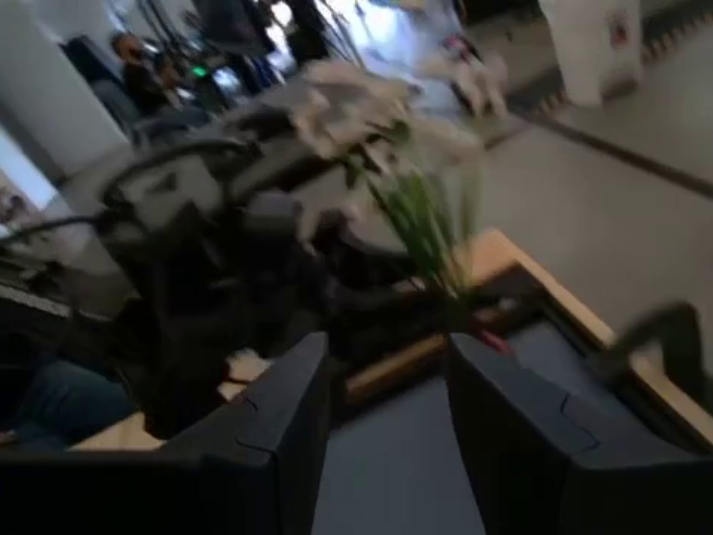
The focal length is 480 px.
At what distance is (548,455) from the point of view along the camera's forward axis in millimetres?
63

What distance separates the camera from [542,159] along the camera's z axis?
7.592 ft

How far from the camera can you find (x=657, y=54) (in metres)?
2.632

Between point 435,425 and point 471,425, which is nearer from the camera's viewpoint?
point 471,425

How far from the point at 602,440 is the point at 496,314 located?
0.465m

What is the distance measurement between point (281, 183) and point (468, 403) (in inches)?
28.31

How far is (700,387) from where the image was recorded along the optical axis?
0.426m

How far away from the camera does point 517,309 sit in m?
0.502

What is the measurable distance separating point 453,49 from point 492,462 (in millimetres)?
3220

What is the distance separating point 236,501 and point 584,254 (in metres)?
1.872

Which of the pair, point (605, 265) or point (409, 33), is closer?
point (605, 265)

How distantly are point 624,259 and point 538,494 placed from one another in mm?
1800

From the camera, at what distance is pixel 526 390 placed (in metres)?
0.077

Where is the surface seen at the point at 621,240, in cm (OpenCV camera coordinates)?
(93.1, -9.7, 170.9)

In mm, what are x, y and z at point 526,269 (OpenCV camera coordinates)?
(188, 2, 538)

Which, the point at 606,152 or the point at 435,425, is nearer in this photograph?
the point at 435,425

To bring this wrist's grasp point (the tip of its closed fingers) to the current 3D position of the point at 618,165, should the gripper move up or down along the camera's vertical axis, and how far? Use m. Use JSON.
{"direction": "up", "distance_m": 0.445}

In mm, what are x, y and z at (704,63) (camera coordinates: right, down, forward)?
(1693, -994, 2365)

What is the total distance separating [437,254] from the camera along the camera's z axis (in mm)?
325

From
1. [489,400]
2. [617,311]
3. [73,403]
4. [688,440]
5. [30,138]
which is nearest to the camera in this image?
[489,400]

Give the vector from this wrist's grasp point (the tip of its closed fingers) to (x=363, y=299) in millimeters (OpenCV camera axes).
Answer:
(-4, 3, 221)

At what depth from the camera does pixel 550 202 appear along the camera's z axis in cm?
203.2

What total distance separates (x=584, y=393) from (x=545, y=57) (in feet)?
11.124

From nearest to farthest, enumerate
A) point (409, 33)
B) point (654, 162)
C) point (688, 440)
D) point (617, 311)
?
point (688, 440)
point (617, 311)
point (654, 162)
point (409, 33)

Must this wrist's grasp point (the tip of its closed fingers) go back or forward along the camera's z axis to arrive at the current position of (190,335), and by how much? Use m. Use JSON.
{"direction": "forward", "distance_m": 0.231}

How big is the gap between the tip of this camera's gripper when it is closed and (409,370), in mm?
417

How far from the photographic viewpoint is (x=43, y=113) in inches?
195.42
